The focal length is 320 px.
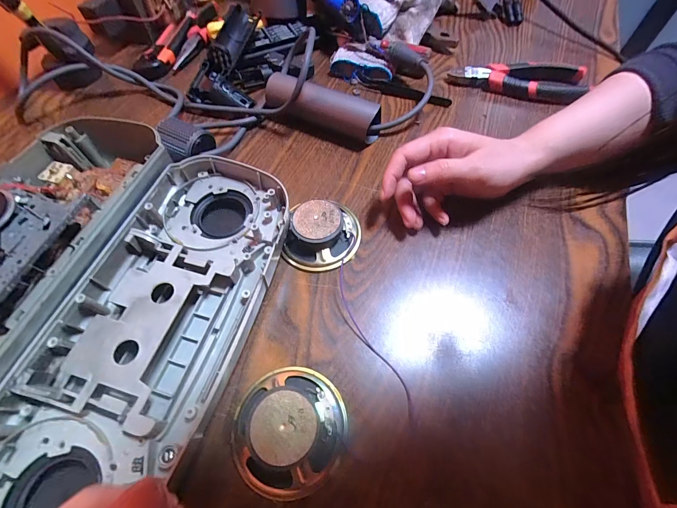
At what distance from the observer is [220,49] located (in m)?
0.365

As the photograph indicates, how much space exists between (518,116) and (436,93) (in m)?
0.097

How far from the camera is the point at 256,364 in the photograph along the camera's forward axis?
230 mm

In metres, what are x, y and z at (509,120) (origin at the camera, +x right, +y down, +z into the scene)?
(0.194, -0.152, 0.363)

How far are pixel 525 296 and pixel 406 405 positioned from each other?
13.0cm

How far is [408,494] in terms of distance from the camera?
192mm

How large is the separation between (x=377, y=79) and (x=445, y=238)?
231mm

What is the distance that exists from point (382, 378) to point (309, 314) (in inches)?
2.84

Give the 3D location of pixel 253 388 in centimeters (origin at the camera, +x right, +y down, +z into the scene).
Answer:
(-5.8, 9.2, 22.0)

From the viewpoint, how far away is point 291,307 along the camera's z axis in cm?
25.3

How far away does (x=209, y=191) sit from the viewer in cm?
28.4

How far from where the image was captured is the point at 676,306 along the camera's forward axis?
0.667 feet

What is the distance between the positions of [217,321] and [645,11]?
1.875m

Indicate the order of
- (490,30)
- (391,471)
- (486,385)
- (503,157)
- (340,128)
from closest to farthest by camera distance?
(391,471)
(486,385)
(503,157)
(340,128)
(490,30)

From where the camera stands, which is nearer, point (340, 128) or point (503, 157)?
point (503, 157)

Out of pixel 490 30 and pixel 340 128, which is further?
pixel 490 30

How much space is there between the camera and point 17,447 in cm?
18.4

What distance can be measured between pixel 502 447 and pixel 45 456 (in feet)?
0.902

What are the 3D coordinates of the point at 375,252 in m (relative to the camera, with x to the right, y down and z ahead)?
(0.032, -0.002, 0.278)

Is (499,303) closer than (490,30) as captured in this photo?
Yes

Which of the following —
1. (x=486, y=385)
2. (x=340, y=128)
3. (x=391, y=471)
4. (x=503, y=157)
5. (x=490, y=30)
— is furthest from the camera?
(x=490, y=30)

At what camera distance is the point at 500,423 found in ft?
0.700

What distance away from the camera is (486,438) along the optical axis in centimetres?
20.9
